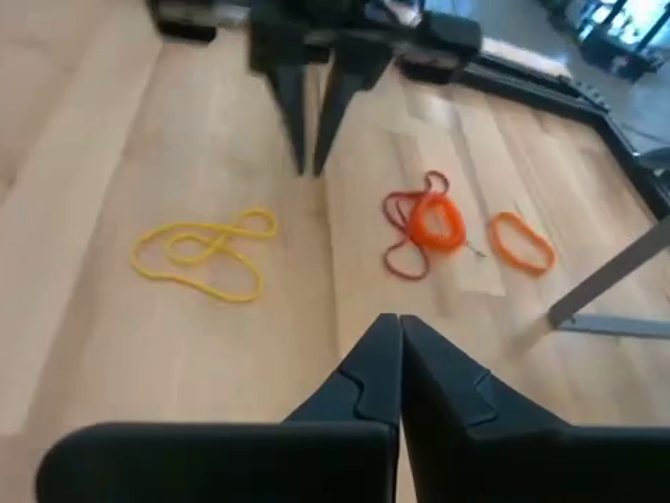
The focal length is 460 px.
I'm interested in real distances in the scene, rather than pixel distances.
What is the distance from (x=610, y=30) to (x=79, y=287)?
463.4 cm

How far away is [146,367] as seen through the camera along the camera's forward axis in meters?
0.220

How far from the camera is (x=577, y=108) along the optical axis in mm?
573

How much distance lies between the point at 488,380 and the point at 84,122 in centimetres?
32.1

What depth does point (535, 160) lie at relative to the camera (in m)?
0.478

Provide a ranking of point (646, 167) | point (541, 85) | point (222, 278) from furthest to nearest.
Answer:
point (541, 85) → point (646, 167) → point (222, 278)

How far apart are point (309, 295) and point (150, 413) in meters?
0.106

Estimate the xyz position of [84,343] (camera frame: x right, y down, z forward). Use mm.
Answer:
(-117, 43, 219)

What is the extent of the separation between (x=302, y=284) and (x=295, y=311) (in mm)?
20

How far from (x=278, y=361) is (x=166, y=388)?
5.6cm

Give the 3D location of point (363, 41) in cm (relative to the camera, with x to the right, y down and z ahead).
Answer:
(1.5, -11.1, 24.0)

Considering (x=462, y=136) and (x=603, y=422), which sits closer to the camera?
(x=603, y=422)

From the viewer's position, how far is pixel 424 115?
1.515 feet

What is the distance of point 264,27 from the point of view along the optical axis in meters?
0.232

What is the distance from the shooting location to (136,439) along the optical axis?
0.114 feet

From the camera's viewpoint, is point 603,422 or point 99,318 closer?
point 99,318

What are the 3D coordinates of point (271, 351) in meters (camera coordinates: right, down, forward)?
(-0.033, 0.054, 0.244)

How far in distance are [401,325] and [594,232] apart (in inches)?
16.04

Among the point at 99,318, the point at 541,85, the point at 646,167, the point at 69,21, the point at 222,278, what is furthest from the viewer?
the point at 541,85

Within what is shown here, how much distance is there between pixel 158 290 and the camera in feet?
0.812

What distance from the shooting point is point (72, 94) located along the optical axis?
0.322 metres

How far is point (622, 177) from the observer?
1.715 feet

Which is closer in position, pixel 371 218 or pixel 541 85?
pixel 371 218
